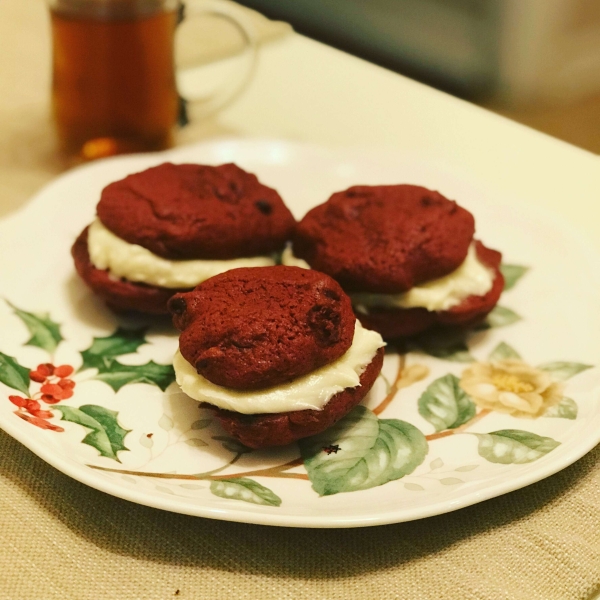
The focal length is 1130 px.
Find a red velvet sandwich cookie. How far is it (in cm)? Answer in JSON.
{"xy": [178, 233], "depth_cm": 37.1}
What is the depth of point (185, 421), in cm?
34.1
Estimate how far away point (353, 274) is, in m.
0.37
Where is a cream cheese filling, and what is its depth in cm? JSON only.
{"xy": [289, 391], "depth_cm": 32.5}
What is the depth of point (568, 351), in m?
0.37
